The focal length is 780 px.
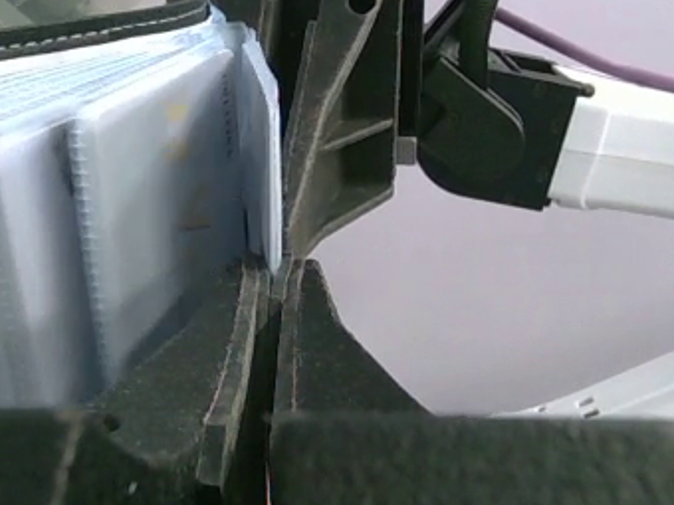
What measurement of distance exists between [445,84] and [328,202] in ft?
0.344

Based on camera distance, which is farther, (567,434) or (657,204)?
(657,204)

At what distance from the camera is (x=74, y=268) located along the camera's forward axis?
12.0 centimetres

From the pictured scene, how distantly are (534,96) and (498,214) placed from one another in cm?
39.7

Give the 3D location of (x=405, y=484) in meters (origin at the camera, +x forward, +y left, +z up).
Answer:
(0.034, -0.003, -0.010)

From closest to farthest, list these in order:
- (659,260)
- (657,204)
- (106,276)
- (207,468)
(207,468) < (106,276) < (657,204) < (659,260)

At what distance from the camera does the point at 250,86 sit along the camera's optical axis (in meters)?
0.144

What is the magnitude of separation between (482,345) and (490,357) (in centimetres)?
1.5

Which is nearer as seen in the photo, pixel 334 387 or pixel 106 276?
pixel 334 387

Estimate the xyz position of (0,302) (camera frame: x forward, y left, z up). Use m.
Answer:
(0.114, 0.049, -0.007)

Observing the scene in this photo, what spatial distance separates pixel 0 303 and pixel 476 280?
2.110ft

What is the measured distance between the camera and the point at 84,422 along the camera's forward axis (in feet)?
0.128

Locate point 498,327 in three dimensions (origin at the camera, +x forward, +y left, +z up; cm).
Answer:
(74.8, -15.2, -7.0)

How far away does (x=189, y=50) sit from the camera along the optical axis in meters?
0.147

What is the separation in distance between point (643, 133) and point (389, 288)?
0.431 meters

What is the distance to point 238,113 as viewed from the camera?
150 mm

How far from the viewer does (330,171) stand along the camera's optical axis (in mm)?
217

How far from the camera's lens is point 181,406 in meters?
0.080

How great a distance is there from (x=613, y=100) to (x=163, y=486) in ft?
1.014

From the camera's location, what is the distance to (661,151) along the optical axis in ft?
1.077

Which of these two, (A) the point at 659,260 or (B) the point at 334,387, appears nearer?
(B) the point at 334,387

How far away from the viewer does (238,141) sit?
151 millimetres

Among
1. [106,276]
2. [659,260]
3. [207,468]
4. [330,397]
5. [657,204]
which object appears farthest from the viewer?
[659,260]
